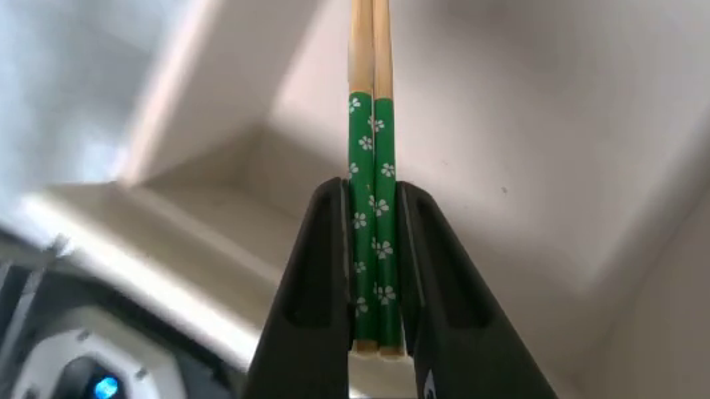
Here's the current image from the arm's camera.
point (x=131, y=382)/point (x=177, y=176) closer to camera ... Point (x=177, y=176).
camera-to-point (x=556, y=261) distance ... 0.307 metres.
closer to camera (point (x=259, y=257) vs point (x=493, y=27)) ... Point (x=259, y=257).
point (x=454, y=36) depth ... 0.300 metres.
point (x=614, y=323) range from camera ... 0.296 metres.
